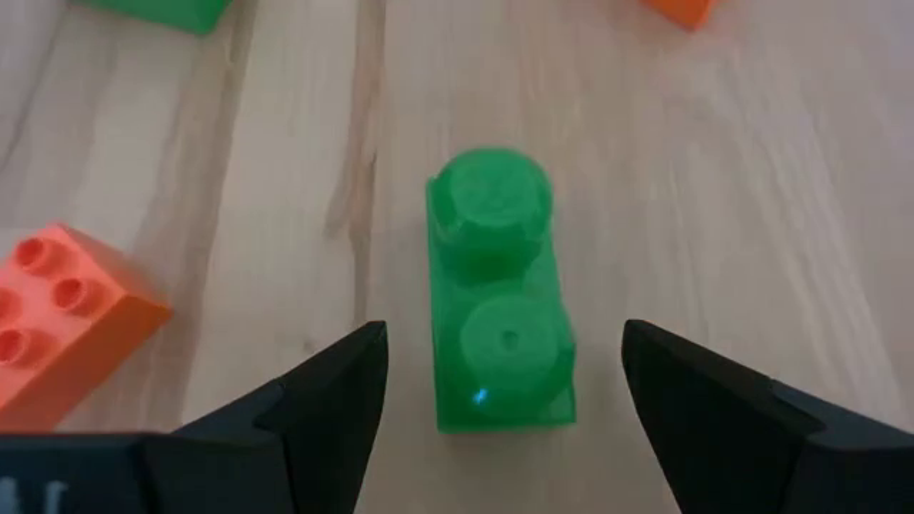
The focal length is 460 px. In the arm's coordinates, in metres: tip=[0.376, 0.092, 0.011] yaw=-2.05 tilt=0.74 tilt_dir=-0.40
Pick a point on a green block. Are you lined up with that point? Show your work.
Green block: pixel (499, 299)
Going straight down, the gripper lands at: (502, 339)
Gap right in the image ≈ 0.000 m
Gap up in the image ≈ 0.003 m
Image right, in the arm's axes = (cos(yaw), sin(yaw)) = (cos(-2.05), sin(-2.05)) = (-0.461, -0.887)
Image up, in the arm's axes = (-sin(yaw), cos(yaw)) = (0.887, -0.461)
Move = gap right × image right + gap up × image up = 0.000 × (-0.461, -0.887) + 0.003 × (0.887, -0.461) = (0.003, -0.001) m
Goal = tip + move = (0.376, 0.092) + (0.003, -0.001) = (0.379, 0.091) m
Length of the move = √(0.003² + (-0.001)²) = 0.003 m
Lined up (within 0.02 m)? 0.003 < 0.02, so yes
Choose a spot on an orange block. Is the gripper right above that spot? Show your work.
Orange block: pixel (56, 321)
Going straight down, the gripper lands at: (502, 339)
Gap right in the image ≈ -0.105 m
Gap up in the image ≈ 0.003 m
Image right, in the arm's axes = (cos(yaw), sin(yaw)) = (cos(-2.05), sin(-2.05)) = (-0.461, -0.887)
Image up, in the arm's axes = (-sin(yaw), cos(yaw)) = (0.887, -0.461)
Move = gap right × image right + gap up × image up = -0.105 × (-0.461, -0.887) + 0.003 × (0.887, -0.461) = (0.051, 0.092) m
Goal = tip + move = (0.376, 0.092) + (0.051, 0.092) = (0.427, 0.184) m
Length of the move = √(0.051² + 0.092²) = 0.105 m
Lined up (within 0.02 m)? 0.105 ≥ 0.02, so no
